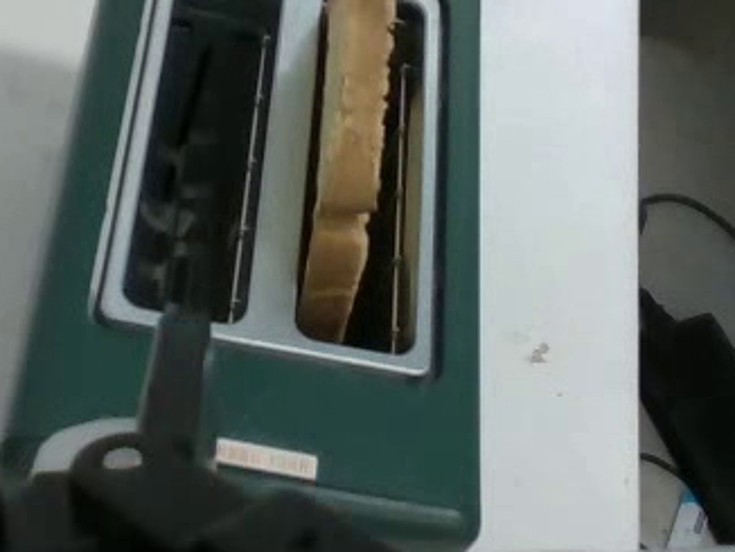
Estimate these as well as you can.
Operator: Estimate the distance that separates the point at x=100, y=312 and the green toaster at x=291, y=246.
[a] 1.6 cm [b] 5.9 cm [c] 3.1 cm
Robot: b
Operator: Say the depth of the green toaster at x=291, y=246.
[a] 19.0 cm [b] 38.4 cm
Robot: b
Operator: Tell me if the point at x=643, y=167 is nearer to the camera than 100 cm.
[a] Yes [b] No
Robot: b
